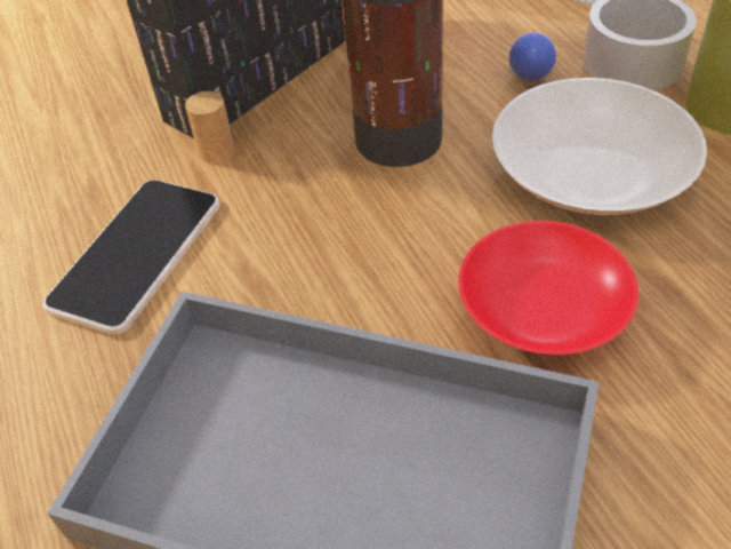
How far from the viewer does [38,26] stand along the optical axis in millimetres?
884

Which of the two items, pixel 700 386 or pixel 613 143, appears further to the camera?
pixel 613 143

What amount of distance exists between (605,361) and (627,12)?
0.389m

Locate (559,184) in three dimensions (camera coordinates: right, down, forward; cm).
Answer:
(15.5, -7.2, 66.2)

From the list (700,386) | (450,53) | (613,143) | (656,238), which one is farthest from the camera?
(450,53)

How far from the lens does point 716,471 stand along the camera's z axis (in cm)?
49.2

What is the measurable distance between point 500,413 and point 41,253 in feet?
1.247

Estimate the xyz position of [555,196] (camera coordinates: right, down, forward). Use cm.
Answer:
(15.0, -6.2, 65.0)

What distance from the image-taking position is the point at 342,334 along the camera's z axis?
0.541m

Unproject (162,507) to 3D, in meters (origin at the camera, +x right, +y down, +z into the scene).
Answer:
(-0.122, 0.140, 0.495)

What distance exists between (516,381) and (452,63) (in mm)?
383

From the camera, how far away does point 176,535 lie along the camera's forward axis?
0.483 meters

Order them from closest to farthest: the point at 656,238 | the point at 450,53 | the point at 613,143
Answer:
1. the point at 656,238
2. the point at 613,143
3. the point at 450,53

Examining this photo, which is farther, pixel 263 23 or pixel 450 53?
pixel 450 53

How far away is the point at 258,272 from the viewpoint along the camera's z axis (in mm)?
623

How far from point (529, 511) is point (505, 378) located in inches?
3.28

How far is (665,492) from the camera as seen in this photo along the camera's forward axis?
0.485m

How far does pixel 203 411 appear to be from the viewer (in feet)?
1.770

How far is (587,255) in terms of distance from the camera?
59.5 centimetres

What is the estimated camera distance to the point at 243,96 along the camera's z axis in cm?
74.5

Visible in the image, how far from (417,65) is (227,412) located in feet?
0.960

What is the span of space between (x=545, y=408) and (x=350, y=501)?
138 millimetres
